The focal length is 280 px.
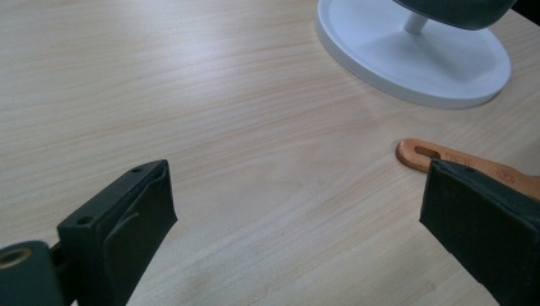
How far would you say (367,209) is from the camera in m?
0.179

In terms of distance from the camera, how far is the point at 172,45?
0.793ft

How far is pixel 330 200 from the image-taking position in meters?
0.179

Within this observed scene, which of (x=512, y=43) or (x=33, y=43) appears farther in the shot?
(x=512, y=43)

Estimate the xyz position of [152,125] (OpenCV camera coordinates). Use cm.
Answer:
(-8.2, -1.9, 19.2)

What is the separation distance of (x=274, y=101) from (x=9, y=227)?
179 mm

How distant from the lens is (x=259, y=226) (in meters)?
0.163

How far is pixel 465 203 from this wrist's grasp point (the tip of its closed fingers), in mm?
59

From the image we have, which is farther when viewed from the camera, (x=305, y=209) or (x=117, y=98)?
(x=117, y=98)

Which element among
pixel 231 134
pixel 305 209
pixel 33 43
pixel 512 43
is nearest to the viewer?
pixel 305 209

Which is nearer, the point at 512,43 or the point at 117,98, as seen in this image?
the point at 117,98

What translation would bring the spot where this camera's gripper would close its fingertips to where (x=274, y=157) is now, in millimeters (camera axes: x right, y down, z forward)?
(-7, -4, 78)

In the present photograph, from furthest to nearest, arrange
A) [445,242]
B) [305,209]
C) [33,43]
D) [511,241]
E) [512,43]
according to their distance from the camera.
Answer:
[512,43]
[33,43]
[305,209]
[445,242]
[511,241]

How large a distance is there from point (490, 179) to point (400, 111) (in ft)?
0.562

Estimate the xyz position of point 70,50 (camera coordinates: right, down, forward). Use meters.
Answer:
(-0.161, -0.083, 0.222)

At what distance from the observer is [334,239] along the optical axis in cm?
16.5

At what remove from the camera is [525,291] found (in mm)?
61

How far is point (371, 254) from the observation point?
0.163 meters

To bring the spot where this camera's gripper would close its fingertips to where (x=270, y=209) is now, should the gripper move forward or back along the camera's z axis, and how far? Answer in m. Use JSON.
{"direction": "forward", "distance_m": 0.056}

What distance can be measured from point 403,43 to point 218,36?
0.182 m

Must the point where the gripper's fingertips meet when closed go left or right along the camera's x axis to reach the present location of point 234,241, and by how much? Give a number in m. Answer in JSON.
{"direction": "left", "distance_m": 0.029}

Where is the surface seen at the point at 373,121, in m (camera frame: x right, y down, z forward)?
(0.084, -0.025, 0.224)

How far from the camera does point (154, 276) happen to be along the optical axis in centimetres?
14.1

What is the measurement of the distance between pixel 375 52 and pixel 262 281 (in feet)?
0.727

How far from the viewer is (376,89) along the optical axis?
247mm

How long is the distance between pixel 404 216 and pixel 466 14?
16.4 cm

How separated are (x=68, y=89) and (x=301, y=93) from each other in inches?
6.90
